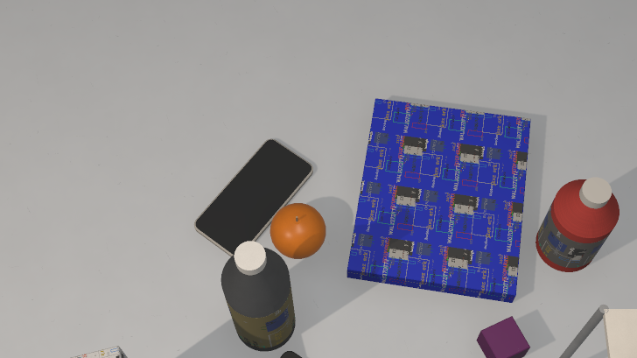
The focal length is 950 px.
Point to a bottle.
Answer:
(259, 297)

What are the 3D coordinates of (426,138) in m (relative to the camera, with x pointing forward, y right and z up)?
(1.156, 0.131, 0.049)

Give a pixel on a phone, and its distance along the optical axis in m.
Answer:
(254,196), 1.148 m

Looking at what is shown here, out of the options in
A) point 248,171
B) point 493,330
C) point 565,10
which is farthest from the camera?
point 565,10

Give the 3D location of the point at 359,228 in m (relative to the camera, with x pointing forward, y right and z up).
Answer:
(1.106, 0.047, -0.058)

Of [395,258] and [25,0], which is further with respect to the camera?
[25,0]

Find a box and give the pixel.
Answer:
(442,200)

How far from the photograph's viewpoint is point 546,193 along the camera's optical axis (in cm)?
115.2

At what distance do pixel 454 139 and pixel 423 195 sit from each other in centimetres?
8.5

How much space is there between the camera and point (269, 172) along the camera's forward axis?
1.162 metres

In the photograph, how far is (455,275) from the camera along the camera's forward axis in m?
1.079

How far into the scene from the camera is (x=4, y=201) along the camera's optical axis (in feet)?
3.808

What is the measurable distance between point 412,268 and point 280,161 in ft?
0.704

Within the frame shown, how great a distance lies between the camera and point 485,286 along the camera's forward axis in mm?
1072

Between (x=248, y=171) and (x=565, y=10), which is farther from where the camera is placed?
(x=565, y=10)

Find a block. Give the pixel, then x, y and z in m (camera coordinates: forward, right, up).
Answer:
[502, 343], at (1.032, 0.199, -0.178)

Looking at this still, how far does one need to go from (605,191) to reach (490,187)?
0.167 m

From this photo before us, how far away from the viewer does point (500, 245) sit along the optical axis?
109.3cm

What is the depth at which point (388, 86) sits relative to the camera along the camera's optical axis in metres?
1.222

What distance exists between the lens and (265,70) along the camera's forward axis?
48.66 inches

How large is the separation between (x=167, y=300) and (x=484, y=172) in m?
0.403
